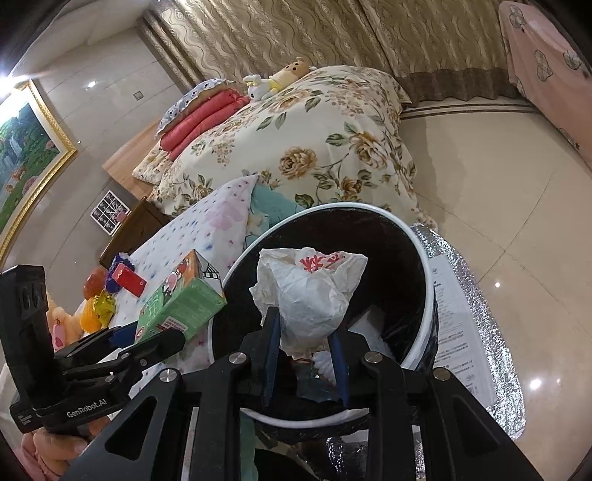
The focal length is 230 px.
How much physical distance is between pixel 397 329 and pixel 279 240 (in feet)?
0.50

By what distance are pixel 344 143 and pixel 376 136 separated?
0.330ft

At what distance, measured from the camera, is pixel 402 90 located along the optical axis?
3.777 ft

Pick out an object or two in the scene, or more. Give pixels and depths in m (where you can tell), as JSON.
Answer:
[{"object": "carton", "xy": [178, 304], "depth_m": 0.141}, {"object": "open bin", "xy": [429, 293], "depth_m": 0.123}, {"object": "crumpled white paper wrapper", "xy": [310, 297], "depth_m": 0.097}, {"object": "floral bed", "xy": [314, 135], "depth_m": 0.698}, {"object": "plush bear", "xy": [68, 326]}]

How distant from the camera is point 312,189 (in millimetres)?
829

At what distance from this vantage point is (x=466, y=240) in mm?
575

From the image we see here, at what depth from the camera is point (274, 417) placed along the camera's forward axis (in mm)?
120

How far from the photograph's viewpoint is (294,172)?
81.3 cm

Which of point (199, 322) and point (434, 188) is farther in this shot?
point (434, 188)

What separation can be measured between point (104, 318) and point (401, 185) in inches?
32.96

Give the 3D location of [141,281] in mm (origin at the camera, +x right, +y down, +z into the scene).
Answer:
(-249, 62, 311)

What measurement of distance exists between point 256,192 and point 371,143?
415mm

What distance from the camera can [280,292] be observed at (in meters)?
0.11

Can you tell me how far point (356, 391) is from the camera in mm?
61

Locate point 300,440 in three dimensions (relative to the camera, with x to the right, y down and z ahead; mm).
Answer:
(3, 145, 123)

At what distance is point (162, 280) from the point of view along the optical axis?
28.3 cm

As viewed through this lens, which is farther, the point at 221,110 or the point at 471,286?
the point at 221,110
